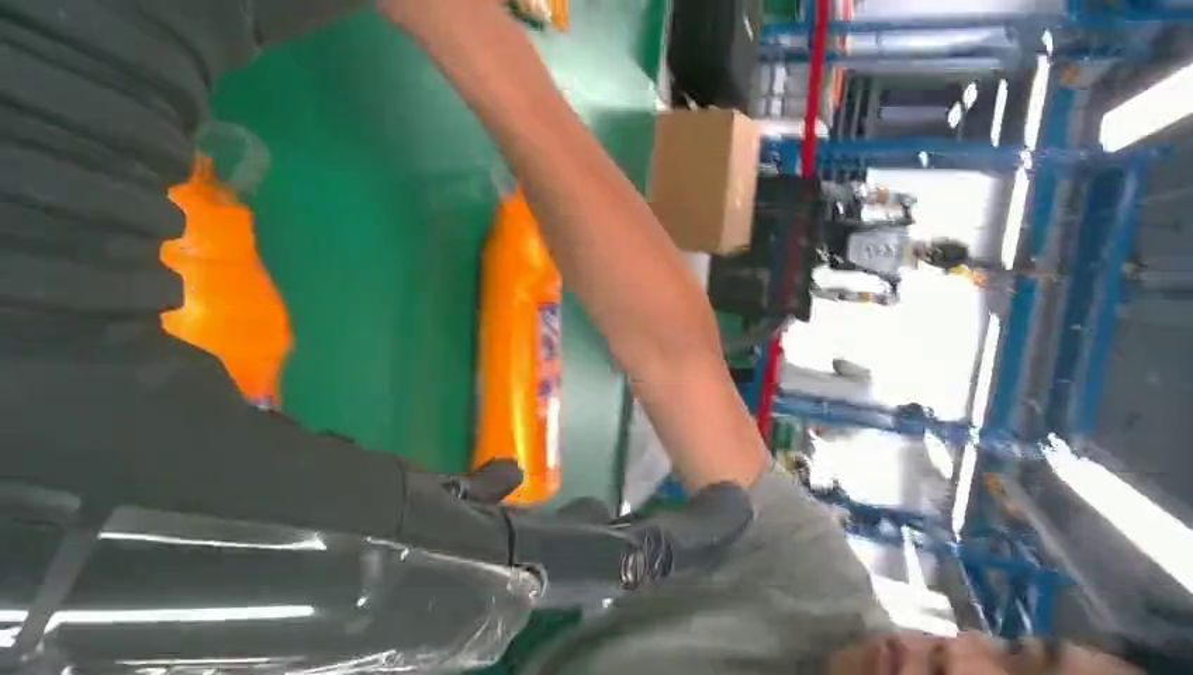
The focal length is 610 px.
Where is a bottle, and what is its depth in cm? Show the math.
Location: (519, 359)
Edges: (479, 346), (560, 347)
Apparent size = √((560 - 479)² + (347 - 346)²) = 81 px
Physical size ≈ 6.9 cm
Depth = focal length · physical size / apparent size = 610 · 6.9 / 81 = 52.0 cm
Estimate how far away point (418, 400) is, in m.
0.460
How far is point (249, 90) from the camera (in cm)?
29.8
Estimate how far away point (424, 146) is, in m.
0.433
